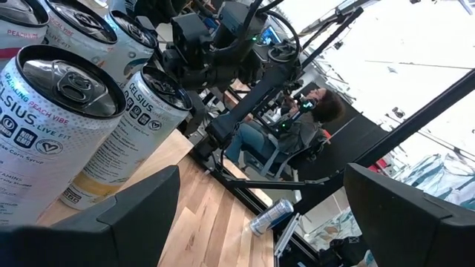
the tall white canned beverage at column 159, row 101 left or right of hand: Left
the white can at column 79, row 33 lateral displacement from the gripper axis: 126 mm to the left
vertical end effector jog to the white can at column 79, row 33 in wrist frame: 66 mm up
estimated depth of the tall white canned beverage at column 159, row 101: 190 mm
